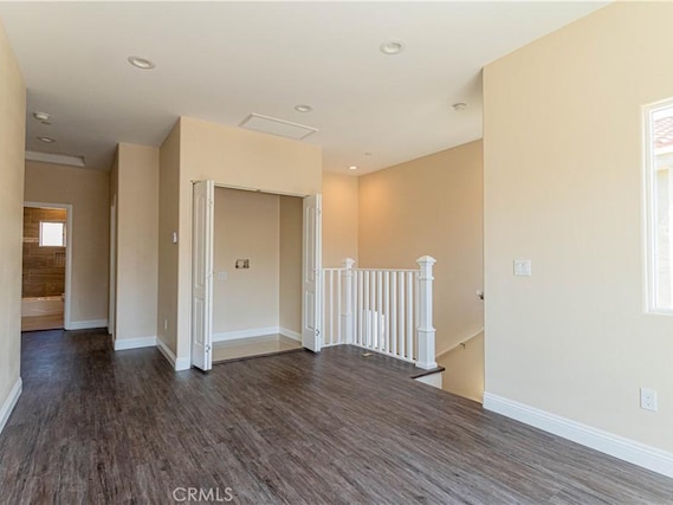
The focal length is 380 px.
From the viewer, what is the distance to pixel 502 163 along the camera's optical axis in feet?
9.85

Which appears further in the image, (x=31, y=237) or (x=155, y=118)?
(x=31, y=237)

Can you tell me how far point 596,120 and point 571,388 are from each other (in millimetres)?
1797

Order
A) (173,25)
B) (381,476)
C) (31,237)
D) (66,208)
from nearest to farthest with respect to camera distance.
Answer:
(381,476) → (173,25) → (66,208) → (31,237)

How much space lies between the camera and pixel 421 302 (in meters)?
4.26

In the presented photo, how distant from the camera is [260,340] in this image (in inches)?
230

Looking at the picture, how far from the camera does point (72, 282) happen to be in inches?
257

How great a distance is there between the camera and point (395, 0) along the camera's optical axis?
232cm

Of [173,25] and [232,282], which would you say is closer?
[173,25]

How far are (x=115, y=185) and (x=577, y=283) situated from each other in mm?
6010

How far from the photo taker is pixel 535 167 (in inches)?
109

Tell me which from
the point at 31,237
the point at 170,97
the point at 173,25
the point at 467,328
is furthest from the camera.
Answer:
the point at 31,237

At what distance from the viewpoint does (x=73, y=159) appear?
20.6ft

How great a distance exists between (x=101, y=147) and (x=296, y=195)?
2933mm

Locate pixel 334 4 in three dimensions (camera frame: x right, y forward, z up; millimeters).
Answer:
(-13, 2339, 1541)

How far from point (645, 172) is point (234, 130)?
4010 mm

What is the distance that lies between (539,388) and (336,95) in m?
3.07

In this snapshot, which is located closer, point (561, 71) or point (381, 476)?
point (381, 476)

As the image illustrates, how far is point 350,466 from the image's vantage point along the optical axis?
2.26 metres

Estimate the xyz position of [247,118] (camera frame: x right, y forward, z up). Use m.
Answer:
(-1.00, 4.27, 1.51)

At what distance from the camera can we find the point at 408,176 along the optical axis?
6.23 m

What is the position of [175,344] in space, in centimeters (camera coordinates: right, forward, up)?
(-186, 438, -107)

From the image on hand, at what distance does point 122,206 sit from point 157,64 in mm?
2803
